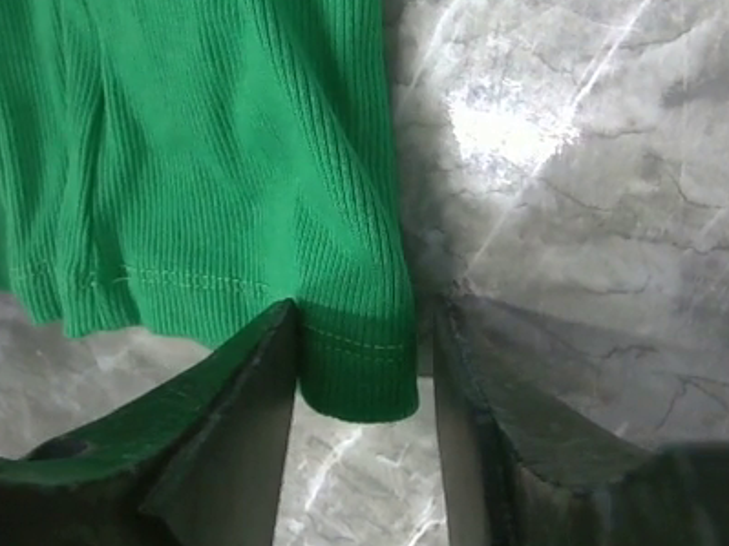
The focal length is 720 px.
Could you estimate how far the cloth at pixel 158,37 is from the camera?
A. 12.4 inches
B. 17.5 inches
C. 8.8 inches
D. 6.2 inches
D

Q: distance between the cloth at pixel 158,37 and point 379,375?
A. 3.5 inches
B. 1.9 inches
A

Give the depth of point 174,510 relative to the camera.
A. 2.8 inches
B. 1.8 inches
A

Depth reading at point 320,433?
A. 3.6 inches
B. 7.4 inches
B

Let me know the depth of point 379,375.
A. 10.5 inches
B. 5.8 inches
B

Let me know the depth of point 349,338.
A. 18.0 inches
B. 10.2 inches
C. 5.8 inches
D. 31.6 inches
C

